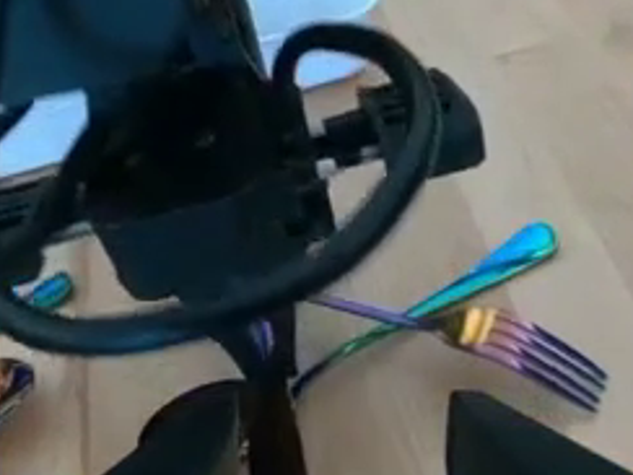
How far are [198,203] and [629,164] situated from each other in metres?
0.25

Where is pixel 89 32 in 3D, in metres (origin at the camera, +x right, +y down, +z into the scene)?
(-0.048, -0.043, 0.174)

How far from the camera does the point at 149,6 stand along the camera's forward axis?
6.79 inches

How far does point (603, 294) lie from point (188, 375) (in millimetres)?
177

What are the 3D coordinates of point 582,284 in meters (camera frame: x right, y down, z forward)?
(0.110, 0.020, 0.355)

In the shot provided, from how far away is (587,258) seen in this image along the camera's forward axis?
14.34 inches

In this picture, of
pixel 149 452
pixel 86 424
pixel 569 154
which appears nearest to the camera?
pixel 149 452

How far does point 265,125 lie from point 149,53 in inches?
2.11

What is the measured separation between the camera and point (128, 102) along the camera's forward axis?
23.1cm

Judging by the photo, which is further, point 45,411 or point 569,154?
point 569,154

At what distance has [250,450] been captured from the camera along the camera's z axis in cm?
29.9

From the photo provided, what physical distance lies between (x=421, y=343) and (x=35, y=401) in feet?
0.56

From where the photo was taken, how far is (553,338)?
12.92 inches

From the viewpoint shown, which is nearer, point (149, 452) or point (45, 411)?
point (149, 452)

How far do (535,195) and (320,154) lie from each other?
6.21 inches

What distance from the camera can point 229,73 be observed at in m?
0.23

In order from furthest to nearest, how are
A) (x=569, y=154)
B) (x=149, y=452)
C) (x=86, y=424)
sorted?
(x=569, y=154)
(x=86, y=424)
(x=149, y=452)

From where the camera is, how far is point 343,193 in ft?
1.33

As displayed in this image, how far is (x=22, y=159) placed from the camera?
0.46 metres

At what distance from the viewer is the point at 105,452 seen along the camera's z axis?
338mm

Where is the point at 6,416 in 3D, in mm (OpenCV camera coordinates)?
(-134, 77, 351)

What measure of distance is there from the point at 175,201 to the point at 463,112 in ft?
0.32

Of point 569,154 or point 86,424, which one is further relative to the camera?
point 569,154
